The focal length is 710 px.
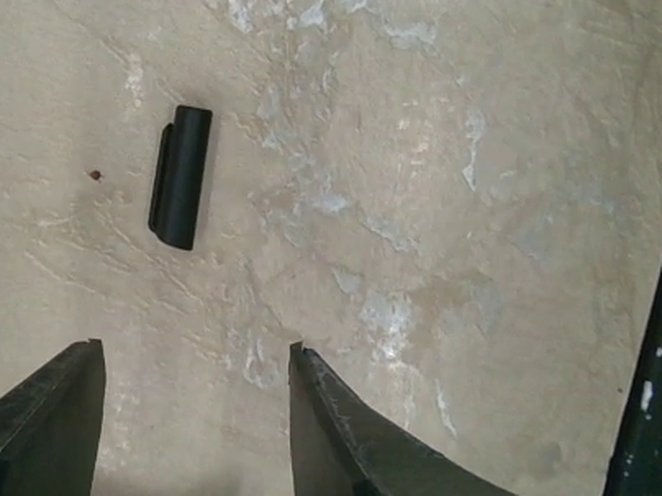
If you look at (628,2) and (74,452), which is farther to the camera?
(628,2)

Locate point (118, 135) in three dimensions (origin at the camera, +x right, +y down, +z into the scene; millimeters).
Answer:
(-64, -34, 205)

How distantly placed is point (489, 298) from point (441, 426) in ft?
0.152

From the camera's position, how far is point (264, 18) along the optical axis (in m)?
0.207

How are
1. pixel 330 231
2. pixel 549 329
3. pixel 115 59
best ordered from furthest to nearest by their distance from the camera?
pixel 549 329, pixel 330 231, pixel 115 59

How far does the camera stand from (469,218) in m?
0.232

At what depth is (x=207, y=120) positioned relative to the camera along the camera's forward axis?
204mm

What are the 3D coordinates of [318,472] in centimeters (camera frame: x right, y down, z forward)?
(-0.2, 3.2, 10.2)

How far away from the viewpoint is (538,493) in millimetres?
258

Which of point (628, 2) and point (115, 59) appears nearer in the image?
point (115, 59)

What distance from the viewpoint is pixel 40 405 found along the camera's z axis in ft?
0.330

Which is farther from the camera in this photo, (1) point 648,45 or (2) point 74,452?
(1) point 648,45

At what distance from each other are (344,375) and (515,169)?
0.280 feet

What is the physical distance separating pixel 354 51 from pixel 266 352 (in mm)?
98

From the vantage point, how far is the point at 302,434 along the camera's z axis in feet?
0.391

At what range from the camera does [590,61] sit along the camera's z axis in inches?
9.01

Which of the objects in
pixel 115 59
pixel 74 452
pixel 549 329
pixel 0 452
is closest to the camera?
pixel 0 452

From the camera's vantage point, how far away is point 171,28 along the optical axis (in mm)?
202

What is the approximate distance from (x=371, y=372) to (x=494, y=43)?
110 mm

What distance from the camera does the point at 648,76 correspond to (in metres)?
0.234

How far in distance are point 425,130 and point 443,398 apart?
0.089 metres

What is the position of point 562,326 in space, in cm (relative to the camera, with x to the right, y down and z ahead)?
(7.6, 2.6, 24.6)

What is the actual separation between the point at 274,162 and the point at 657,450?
0.544ft
